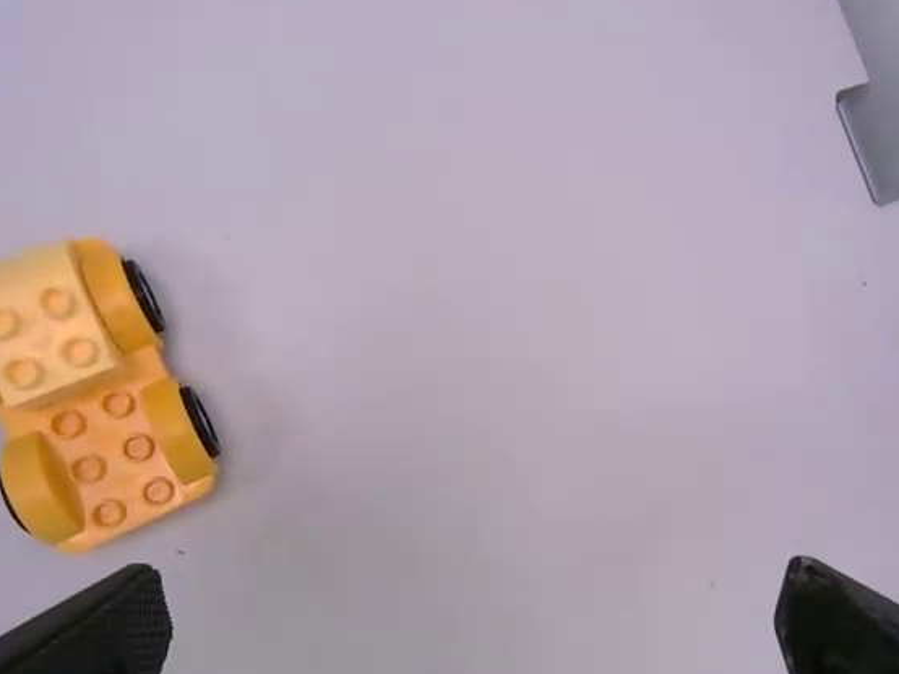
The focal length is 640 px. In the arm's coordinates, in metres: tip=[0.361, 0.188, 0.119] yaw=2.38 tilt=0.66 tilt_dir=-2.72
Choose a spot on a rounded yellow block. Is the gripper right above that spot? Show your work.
Rounded yellow block: at (36, 483)
Where the gripper would land: (356, 514)
Offset right in the image: about -0.099 m
Offset up in the image: about 0.014 m
Image right, in the arm's axes = (cos(yaw), sin(yaw)) = (cos(2.38), sin(2.38)) = (-0.724, 0.690)
Image up, in the arm's axes = (-sin(yaw), cos(yaw)) = (-0.690, -0.724)
Move = offset right * image right + offset up * image up = -0.099 * (-0.724, 0.690) + 0.014 * (-0.690, -0.724) = (0.062, -0.078) m
New position = tip + move = (0.361, 0.188) + (0.062, -0.078) = (0.423, 0.110) m
Distance to move = sqrt(0.062^2 + (-0.078)^2) = 0.100 m
Lined up (within 0.02 m)? 0.100 >= 0.02, so no
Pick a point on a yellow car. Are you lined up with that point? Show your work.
Yellow car: at (54, 328)
Where the gripper would land: (356, 514)
Offset right in the image: about -0.095 m
Offset up in the image: about 0.060 m
Image right, in the arm's axes = (cos(yaw), sin(yaw)) = (cos(2.38), sin(2.38)) = (-0.724, 0.690)
Image up, in the arm's axes = (-sin(yaw), cos(yaw)) = (-0.690, -0.724)
Move = offset right * image right + offset up * image up = -0.095 * (-0.724, 0.690) + 0.060 * (-0.690, -0.724) = (0.027, -0.109) m
New position = tip + move = (0.361, 0.188) + (0.027, -0.109) = (0.388, 0.079) m
Distance to move = sqrt(0.027^2 + (-0.109)^2) = 0.112 m
Lined up (within 0.02 m)? 0.112 >= 0.02, so no
